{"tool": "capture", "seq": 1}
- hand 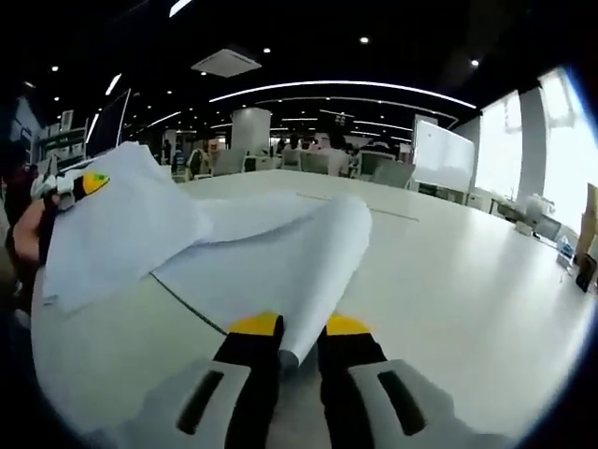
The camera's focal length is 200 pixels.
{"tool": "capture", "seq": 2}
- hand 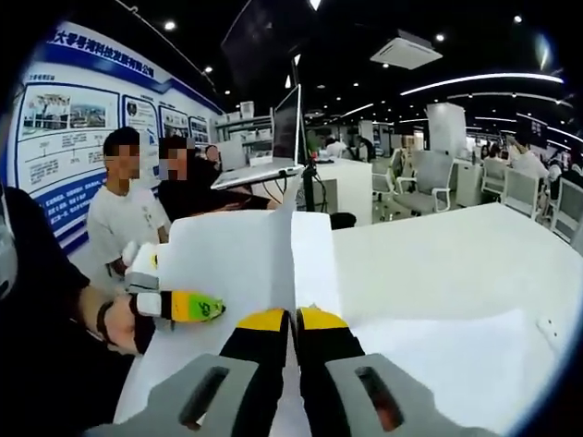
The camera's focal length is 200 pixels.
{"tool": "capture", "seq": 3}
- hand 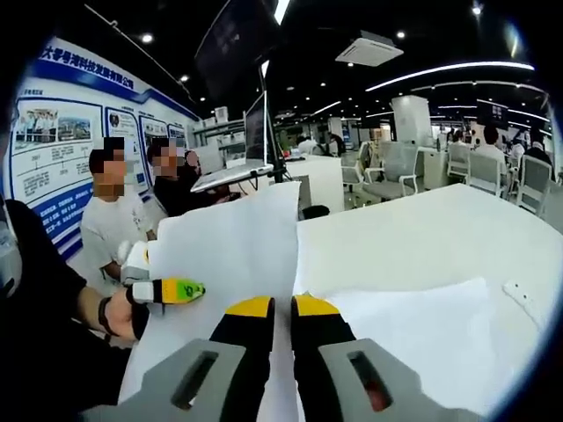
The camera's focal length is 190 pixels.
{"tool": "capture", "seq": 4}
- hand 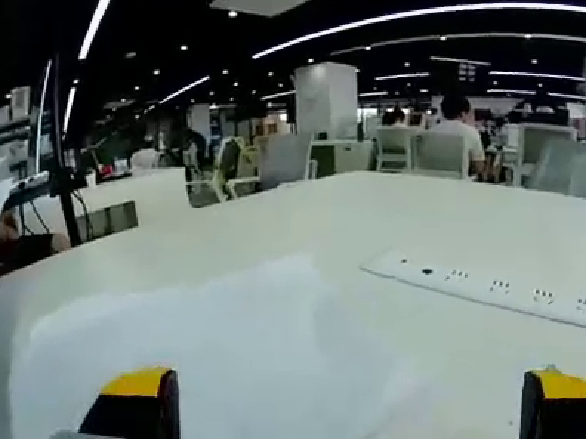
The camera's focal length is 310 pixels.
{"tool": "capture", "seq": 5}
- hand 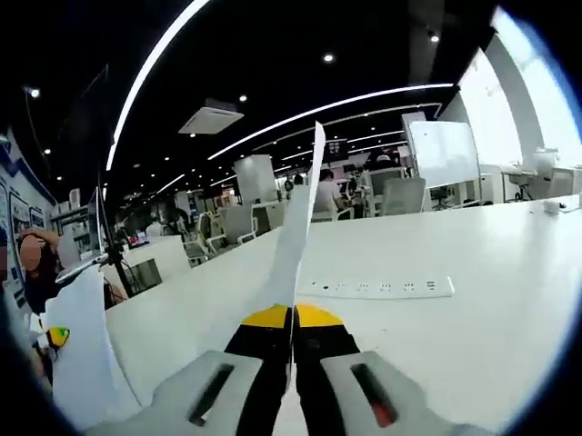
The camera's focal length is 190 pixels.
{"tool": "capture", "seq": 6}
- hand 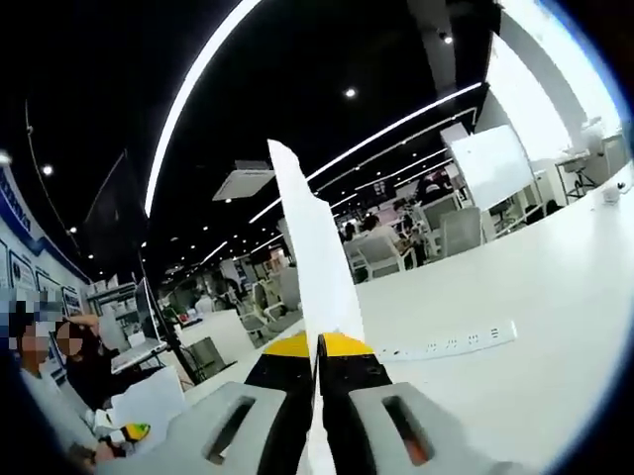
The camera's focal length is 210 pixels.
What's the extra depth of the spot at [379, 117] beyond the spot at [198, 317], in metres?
0.98 m
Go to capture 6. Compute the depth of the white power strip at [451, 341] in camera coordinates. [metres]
0.29 m
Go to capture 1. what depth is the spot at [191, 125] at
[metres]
4.77 m
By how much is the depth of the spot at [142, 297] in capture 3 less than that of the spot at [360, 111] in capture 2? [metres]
4.63 m
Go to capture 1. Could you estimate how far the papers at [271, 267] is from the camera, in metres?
0.17 m
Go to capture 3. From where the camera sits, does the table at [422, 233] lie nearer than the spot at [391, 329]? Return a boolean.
false
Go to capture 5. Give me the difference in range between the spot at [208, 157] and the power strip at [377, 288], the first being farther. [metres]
4.58 m
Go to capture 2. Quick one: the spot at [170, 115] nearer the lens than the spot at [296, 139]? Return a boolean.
false
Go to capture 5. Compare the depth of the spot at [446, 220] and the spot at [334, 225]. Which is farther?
the spot at [334, 225]
